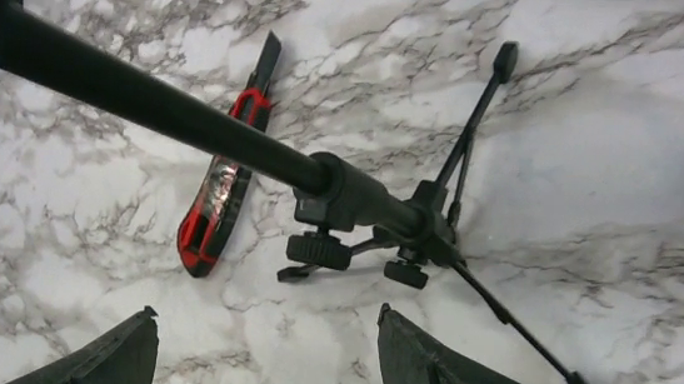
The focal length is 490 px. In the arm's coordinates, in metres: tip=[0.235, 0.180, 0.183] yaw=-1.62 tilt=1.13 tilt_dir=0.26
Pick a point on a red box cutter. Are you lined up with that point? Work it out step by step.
Red box cutter: pixel (204, 230)
Where the gripper would land if lowered straight down: (433, 330)
Error right in the image ≈ -0.166 m
Error up in the image ≈ 0.079 m
Image right, in the arm's axes = (cos(yaw), sin(yaw)) = (cos(-1.62), sin(-1.62)) = (-0.049, -0.999)
Image up, in the arm's axes = (-sin(yaw), cos(yaw)) = (0.999, -0.049)
Move = error right × image right + error up × image up = -0.166 × (-0.049, -0.999) + 0.079 × (0.999, -0.049) = (0.087, 0.162) m
New position = tip + move = (0.235, 0.180) + (0.087, 0.162) = (0.322, 0.342) m
Length of the move = √(0.087² + 0.162²) = 0.184 m
Lined up (within 0.02 m)? 0.184 ≥ 0.02, so no
